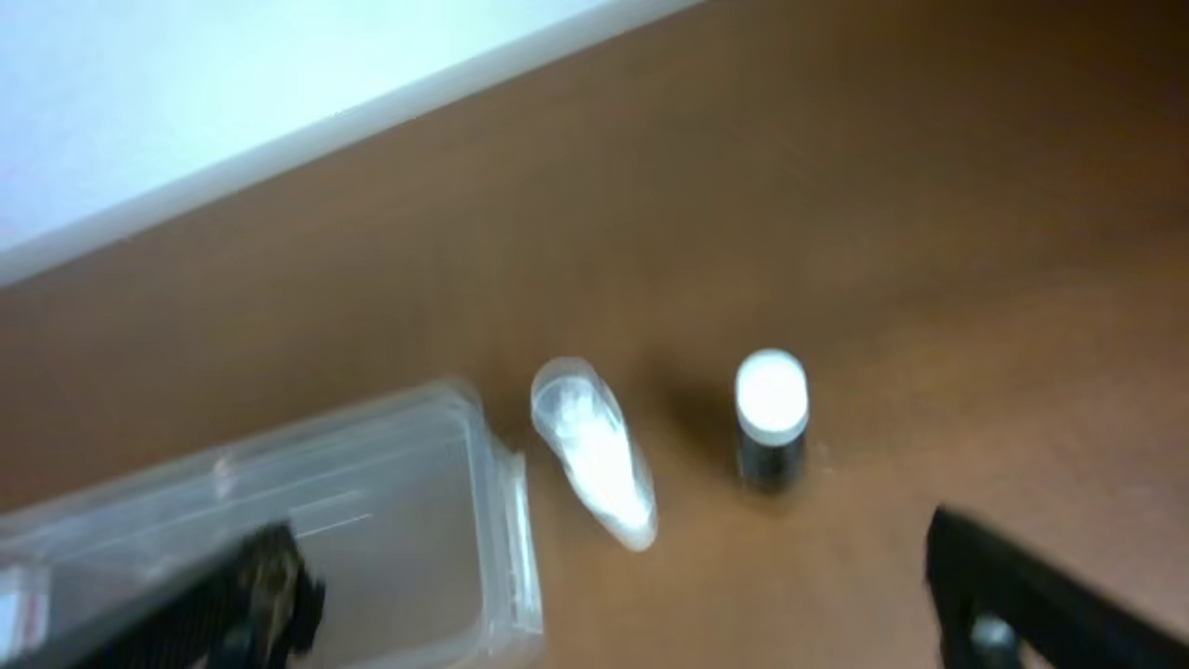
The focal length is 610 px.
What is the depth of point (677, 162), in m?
0.49
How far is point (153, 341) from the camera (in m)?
0.54
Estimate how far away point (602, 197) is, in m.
0.49
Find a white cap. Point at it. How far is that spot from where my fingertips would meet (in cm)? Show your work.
Where the fingertips would meet: pixel (587, 553), depth ~ 9.5 cm
White cap: pixel (770, 380), depth ~ 26.3 cm
Forward = object depth - fingertip depth = 26.3 - 9.5 = 16.8 cm
Right of the fingertips ~ 7.9 cm
Down from the fingertips ~ -1.4 cm
Total distance = sqrt(forward**2 + right**2 + down**2) = sqrt(16.8**2 + 7.9**2 + (-1.4)**2) = 18.6 cm
